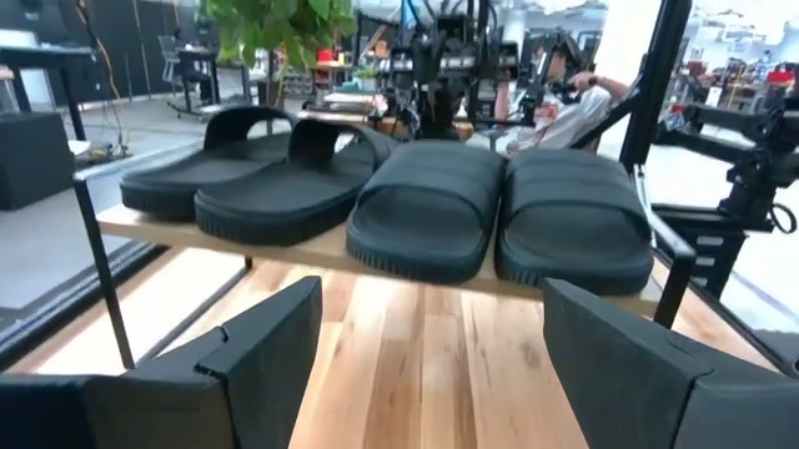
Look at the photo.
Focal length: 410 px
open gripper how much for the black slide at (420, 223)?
about 9.2 cm
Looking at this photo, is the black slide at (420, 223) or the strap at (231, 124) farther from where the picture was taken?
the strap
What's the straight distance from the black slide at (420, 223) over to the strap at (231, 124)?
about 26.9 cm
